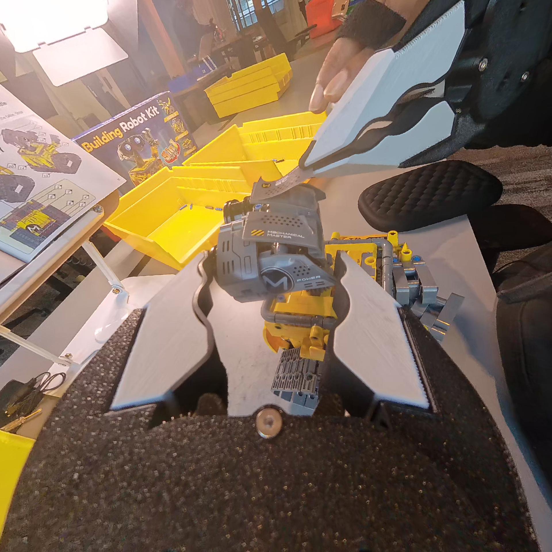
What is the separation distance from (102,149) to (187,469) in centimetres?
70.3

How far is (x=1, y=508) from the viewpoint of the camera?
20.0 centimetres

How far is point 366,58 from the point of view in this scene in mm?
135

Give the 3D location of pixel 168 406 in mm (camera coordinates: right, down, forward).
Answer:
(-28, 34, 61)

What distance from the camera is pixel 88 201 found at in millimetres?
315

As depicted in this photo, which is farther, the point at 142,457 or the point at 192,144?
the point at 192,144

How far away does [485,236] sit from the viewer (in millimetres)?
367

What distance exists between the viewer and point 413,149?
5.73 inches

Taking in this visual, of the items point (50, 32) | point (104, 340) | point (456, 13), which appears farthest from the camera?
point (50, 32)

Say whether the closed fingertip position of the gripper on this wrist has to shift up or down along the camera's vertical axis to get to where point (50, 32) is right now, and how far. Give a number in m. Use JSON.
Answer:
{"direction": "up", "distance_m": 0.484}

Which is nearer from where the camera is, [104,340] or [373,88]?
[373,88]

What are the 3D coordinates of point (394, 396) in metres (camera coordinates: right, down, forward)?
(0.032, 0.032, 0.061)

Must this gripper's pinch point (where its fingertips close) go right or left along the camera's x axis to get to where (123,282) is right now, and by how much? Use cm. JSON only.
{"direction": "left", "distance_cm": 31.7}

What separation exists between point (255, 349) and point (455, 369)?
246mm

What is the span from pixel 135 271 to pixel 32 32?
1.637 feet

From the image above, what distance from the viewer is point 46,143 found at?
0.310 metres

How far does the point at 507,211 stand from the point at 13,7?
2.990ft

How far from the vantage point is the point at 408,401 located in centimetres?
6.0

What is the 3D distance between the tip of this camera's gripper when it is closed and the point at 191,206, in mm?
544

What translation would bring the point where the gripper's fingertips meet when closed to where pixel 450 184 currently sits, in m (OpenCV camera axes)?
(0.260, -0.121, 0.192)

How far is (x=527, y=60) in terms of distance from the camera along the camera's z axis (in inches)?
5.39

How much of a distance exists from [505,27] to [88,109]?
72.4cm

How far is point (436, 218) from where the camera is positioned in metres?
0.326

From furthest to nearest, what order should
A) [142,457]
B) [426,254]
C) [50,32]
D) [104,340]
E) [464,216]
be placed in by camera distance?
[50,32]
[104,340]
[464,216]
[426,254]
[142,457]

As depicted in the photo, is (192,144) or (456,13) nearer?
(456,13)

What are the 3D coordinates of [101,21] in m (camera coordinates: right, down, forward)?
(-0.391, -0.571, 0.520)

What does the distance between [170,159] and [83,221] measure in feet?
1.403
